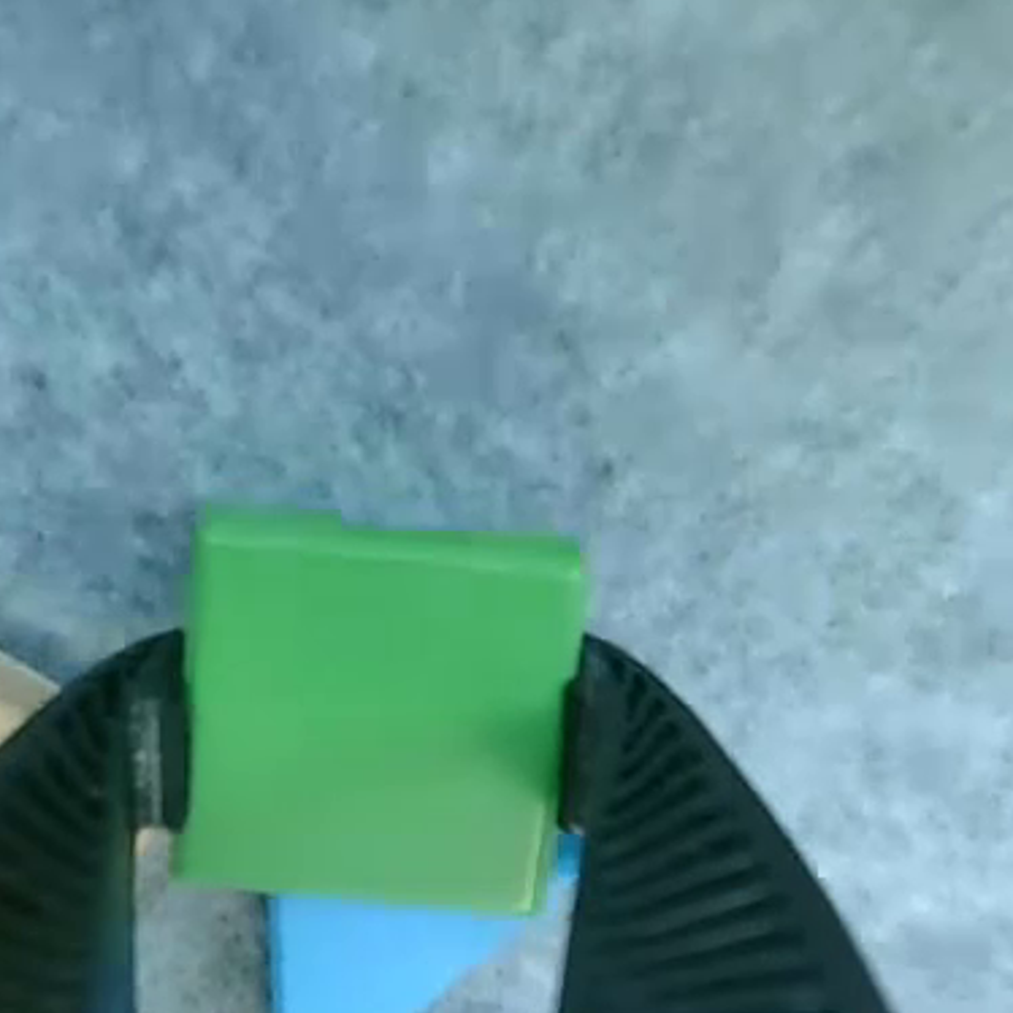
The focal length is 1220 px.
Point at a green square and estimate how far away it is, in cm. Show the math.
Position in the image: (375, 673)
Opposite edges: (190, 694), (563, 728)
Size in pixels = sqrt((563 - 190)^2 + (728 - 694)^2) = 375 px
Physical size ≈ 3.4 cm
Depth = focal length * physical size / size in pixels = 1220 * 3.4 / 375 = 11.1 cm
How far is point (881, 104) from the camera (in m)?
0.114
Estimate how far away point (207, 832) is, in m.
0.113
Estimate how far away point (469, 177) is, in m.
0.115
